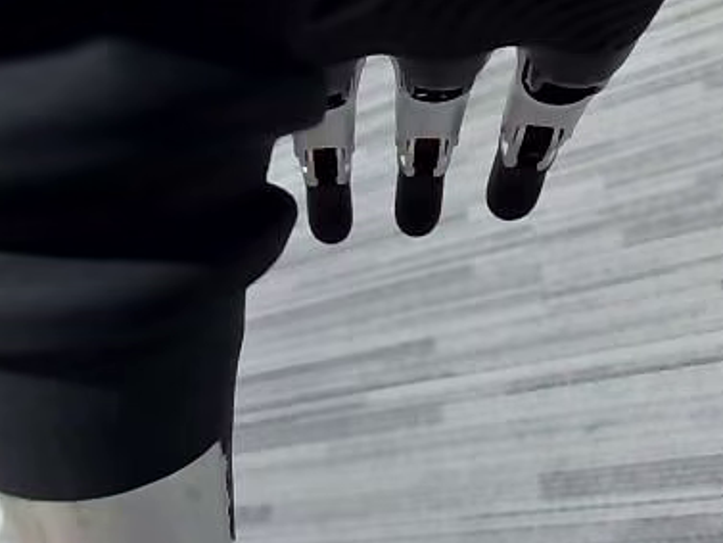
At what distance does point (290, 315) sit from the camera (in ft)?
2.973

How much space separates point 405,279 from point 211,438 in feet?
2.585

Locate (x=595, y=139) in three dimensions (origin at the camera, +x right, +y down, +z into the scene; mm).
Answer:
(335, -186, 883)

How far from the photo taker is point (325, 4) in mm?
56

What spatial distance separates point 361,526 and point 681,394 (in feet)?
1.193

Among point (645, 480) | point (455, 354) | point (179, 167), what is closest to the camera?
point (179, 167)

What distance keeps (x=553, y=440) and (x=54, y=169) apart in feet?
2.074

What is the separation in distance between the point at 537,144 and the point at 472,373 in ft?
1.892

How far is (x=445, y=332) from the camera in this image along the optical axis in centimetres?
75.9

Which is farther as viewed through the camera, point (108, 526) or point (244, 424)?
point (244, 424)

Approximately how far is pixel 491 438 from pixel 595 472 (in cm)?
11.2

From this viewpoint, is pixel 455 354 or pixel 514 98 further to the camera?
pixel 455 354

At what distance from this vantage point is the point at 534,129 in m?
0.150

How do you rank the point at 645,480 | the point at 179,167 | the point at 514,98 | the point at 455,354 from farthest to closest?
the point at 455,354 > the point at 645,480 > the point at 514,98 > the point at 179,167

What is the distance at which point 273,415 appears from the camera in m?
0.786

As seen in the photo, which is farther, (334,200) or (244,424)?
(244,424)

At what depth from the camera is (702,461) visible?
1.765 ft

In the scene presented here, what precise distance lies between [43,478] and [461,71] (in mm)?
119

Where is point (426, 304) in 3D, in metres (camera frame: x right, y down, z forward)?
(0.090, 0.047, 0.807)

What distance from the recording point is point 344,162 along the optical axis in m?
0.167

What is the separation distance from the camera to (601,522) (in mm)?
534

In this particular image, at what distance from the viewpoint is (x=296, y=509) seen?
671 millimetres

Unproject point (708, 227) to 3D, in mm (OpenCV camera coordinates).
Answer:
(407, -49, 712)
